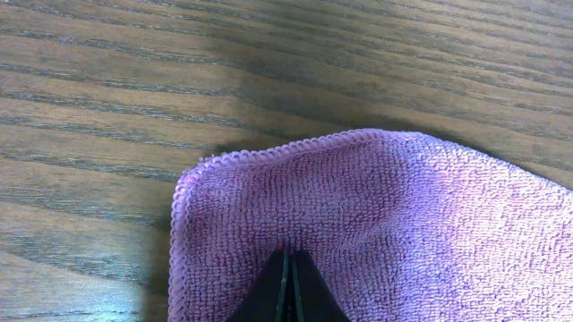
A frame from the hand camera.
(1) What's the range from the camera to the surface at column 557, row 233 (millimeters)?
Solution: Somewhere near 115 mm.
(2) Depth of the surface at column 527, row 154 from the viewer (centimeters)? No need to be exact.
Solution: Somewhere near 13 cm.
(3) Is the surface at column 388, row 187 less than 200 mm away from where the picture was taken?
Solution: Yes
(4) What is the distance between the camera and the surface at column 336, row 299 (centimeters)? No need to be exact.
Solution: Roughly 10 cm from the viewpoint.
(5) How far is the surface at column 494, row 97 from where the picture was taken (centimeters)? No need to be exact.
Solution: It's roughly 13 cm from the lens.
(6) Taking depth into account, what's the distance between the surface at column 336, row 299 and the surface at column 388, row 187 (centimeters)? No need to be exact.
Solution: ~4 cm
